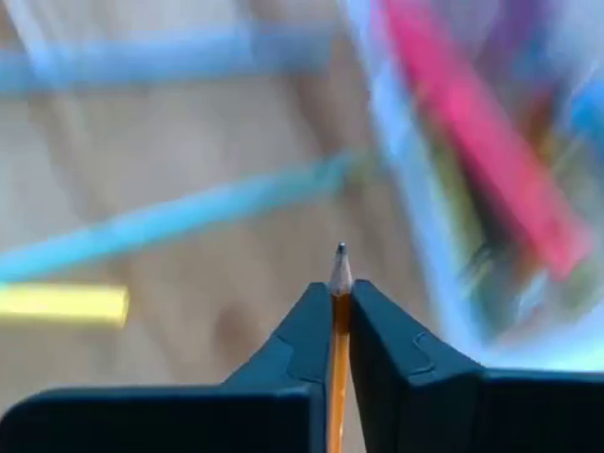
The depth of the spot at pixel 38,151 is 168 mm.
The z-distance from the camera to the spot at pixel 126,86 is 171 mm.
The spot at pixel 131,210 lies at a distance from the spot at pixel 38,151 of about 46 mm.
